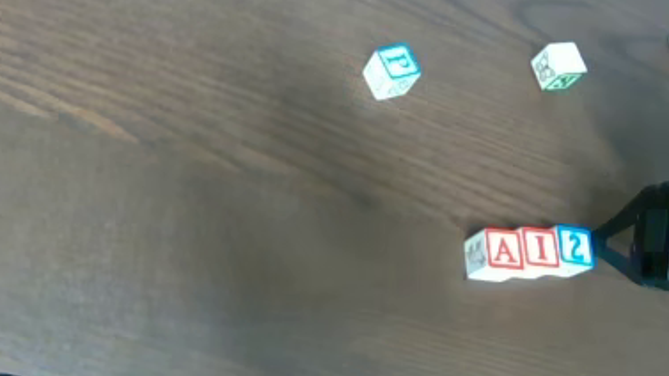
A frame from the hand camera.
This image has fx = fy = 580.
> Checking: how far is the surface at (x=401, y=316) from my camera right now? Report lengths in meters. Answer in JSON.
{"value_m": 0.41}
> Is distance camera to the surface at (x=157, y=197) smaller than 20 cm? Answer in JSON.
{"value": false}
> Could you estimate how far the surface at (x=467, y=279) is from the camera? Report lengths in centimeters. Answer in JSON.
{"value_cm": 44}
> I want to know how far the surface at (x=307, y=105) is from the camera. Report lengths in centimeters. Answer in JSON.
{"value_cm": 45}
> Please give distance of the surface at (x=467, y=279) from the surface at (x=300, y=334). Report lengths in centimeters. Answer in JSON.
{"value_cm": 14}
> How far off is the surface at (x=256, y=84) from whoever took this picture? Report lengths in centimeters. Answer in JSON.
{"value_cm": 45}
